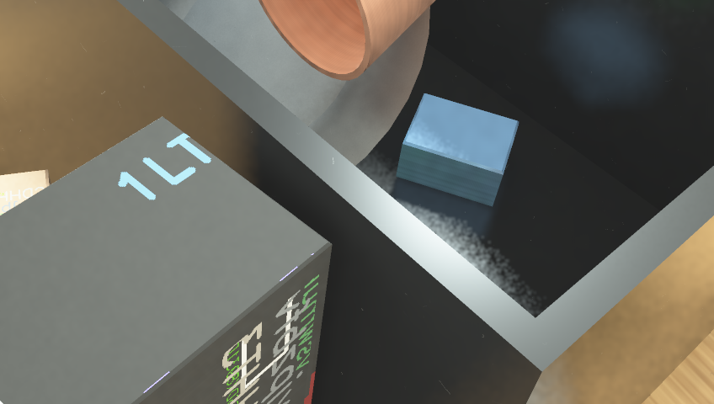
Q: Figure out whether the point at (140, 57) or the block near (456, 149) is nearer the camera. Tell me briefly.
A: I'd say the point at (140, 57).
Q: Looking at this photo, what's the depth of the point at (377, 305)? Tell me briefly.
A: Roughly 23.9 cm from the viewpoint.
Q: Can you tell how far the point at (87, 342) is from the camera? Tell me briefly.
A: 19.7 cm or so.
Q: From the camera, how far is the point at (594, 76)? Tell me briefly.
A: Roughly 52.5 cm.
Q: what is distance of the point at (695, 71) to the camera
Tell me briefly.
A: About 47.3 cm.
